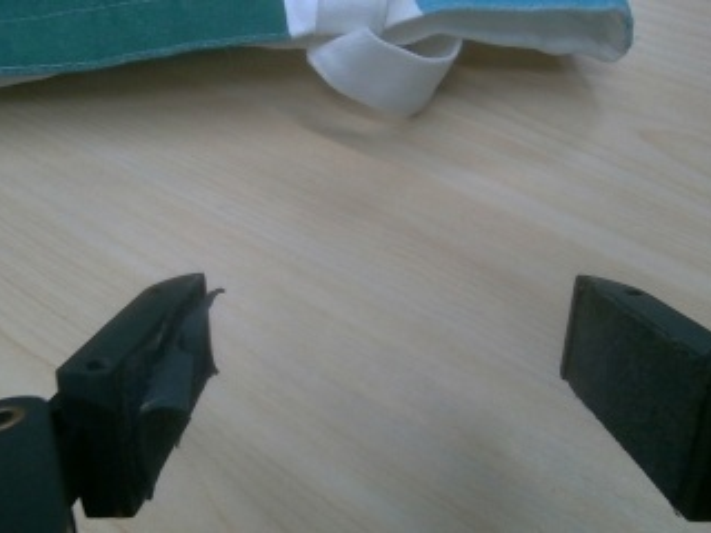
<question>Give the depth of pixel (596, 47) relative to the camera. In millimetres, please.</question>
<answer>Approx. 220 millimetres.</answer>
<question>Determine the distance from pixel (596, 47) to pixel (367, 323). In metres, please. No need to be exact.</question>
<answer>Approx. 0.17 metres.</answer>
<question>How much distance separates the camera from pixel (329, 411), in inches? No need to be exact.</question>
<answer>Approx. 6 inches.</answer>
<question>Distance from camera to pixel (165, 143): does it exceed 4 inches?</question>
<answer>Yes.</answer>
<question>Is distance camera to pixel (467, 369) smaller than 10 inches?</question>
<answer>Yes.</answer>
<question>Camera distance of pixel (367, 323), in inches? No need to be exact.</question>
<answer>Approx. 7 inches.</answer>
